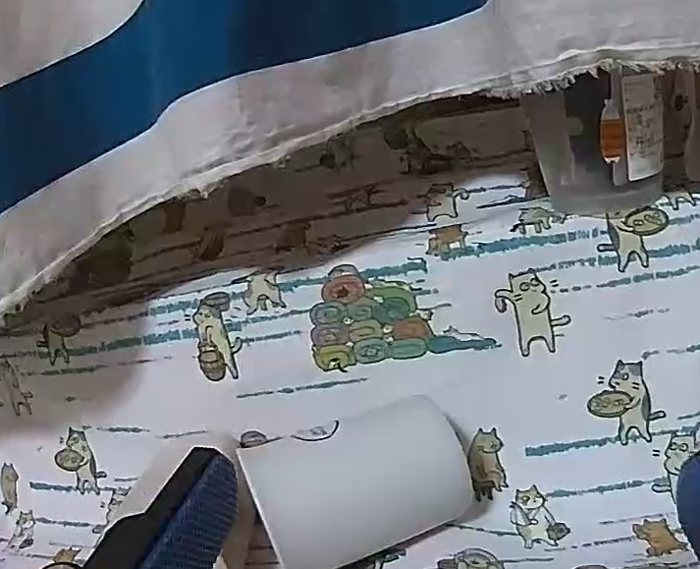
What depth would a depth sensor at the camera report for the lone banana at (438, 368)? I can't tell, because I don't see any lone banana.
